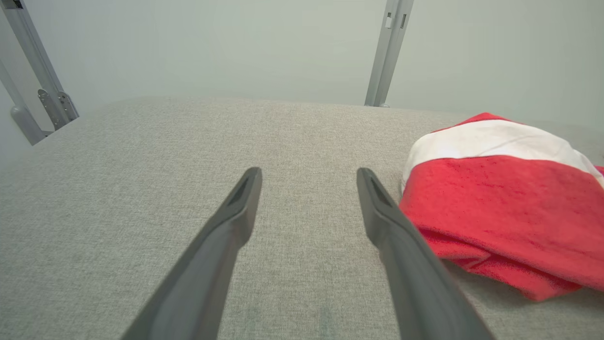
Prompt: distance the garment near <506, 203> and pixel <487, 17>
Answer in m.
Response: 0.737 m.

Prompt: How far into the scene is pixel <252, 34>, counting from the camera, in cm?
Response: 64.2 cm.

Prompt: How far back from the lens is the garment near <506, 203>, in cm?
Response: 16.6 cm.

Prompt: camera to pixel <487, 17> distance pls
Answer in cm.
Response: 61.9 cm.

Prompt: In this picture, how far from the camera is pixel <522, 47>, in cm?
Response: 66.2 cm.

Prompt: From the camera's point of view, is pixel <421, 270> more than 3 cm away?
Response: Yep.

